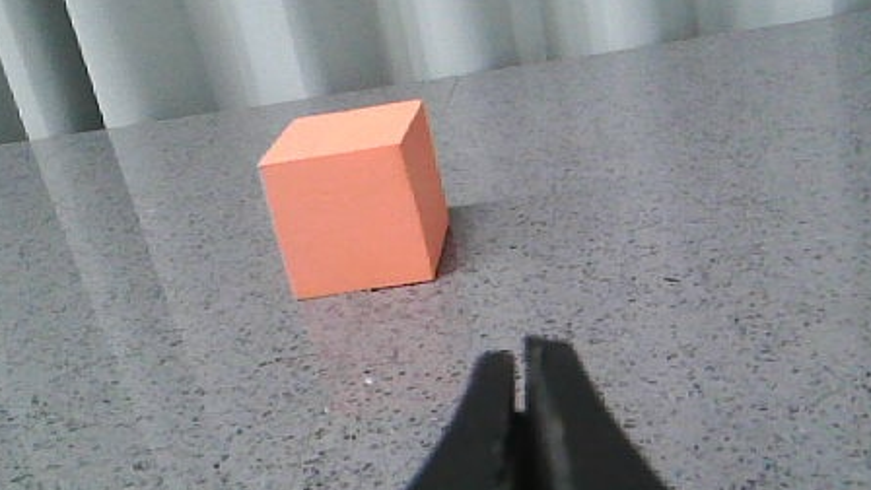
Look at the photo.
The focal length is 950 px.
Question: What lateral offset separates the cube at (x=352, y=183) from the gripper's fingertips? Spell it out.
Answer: three inches to the left

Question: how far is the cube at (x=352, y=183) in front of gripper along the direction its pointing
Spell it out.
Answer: ten inches

